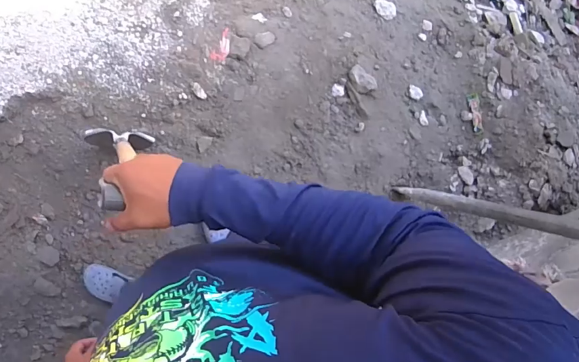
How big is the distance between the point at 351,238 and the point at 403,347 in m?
0.20

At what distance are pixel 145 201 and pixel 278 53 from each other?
118.4 centimetres

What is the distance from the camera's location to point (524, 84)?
1552mm

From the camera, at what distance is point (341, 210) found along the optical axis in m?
0.43

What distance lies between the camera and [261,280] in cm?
43.8

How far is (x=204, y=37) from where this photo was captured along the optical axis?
1.41m

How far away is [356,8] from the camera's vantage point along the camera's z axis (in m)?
1.61

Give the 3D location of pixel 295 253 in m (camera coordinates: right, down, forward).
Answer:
(0.008, 0.077, 0.447)

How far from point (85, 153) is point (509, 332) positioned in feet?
4.60

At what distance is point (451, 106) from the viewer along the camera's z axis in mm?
1660

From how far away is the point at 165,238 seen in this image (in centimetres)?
148.5

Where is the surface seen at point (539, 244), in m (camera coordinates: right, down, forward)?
(0.894, 0.248, 1.269)

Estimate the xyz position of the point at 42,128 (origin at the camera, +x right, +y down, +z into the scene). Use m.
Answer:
(-0.813, -0.161, 1.203)

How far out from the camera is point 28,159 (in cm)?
122.6

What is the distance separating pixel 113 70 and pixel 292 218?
3.562 ft

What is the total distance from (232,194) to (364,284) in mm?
166

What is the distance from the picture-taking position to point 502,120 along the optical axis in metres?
1.57

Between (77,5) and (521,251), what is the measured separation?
1.83 metres
